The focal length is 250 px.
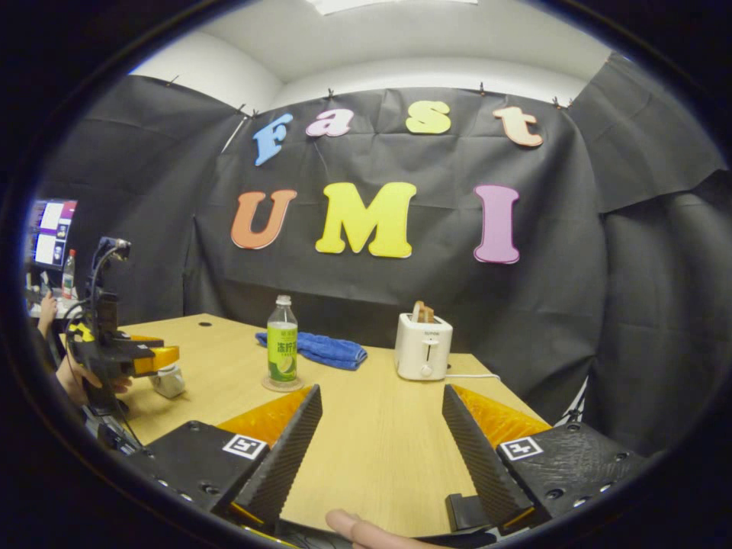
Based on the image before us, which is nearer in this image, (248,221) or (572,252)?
(572,252)

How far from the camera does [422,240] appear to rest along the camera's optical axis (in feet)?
2.614

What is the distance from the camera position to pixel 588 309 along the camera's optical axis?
540mm

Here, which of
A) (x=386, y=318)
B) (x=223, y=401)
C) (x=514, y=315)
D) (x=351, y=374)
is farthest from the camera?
(x=386, y=318)

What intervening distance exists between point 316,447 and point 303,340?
484 mm

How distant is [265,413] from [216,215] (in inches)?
52.33

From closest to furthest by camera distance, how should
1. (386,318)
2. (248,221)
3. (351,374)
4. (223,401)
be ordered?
(223,401), (351,374), (386,318), (248,221)

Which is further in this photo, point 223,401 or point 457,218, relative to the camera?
point 457,218

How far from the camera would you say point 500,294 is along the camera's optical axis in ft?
2.267

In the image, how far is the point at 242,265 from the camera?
1.002 meters

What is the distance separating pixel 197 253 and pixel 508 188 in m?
1.484

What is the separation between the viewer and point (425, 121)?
0.865 m

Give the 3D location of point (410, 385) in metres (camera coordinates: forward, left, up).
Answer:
(0.528, -0.103, -0.304)

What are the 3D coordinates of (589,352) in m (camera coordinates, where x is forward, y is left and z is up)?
(0.511, -0.734, -0.293)

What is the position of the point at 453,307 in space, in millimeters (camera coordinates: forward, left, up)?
(751, -282, -122)

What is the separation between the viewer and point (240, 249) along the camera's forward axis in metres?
1.019

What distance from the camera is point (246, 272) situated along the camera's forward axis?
0.989m

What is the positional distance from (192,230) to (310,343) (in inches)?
41.66

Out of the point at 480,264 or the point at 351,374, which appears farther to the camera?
the point at 480,264

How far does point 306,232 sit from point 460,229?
57.6 cm

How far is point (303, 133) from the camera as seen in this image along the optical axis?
105.5cm

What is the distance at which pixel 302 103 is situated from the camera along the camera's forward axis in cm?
112.3

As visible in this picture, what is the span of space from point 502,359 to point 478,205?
0.592m
